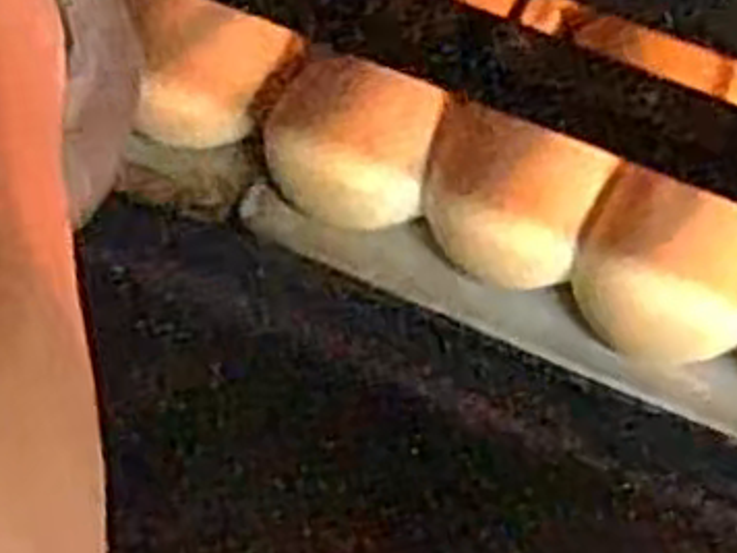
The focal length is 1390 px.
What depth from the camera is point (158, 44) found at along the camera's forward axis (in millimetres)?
669

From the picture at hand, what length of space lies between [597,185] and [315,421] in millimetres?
182

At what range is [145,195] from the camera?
692mm

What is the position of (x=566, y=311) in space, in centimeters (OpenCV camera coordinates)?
(9.1, 1.6, 64.1)

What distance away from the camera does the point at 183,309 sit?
0.57 meters

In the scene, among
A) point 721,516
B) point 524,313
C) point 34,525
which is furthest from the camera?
point 524,313

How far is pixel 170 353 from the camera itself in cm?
54.4

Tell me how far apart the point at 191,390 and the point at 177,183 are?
192 mm

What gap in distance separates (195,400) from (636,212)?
21.2 centimetres

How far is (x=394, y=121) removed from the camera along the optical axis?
2.100 feet

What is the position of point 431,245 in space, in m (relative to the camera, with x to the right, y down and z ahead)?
(0.030, -0.015, 0.656)

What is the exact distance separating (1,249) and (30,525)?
0.08 m

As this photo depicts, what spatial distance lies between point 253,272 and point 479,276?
0.11 m

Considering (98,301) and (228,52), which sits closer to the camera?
(98,301)

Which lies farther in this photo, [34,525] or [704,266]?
[704,266]

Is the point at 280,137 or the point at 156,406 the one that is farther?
the point at 280,137

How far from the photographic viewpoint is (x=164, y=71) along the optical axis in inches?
26.51

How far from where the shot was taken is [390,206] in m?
0.65

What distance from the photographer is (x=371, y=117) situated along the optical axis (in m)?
0.64

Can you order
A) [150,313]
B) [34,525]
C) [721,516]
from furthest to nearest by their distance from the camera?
[150,313] → [721,516] → [34,525]

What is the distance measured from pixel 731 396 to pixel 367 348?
0.18 m

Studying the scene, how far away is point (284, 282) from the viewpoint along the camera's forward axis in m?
0.61

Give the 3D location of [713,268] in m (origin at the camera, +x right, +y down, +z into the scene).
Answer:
(0.151, -0.003, 0.600)
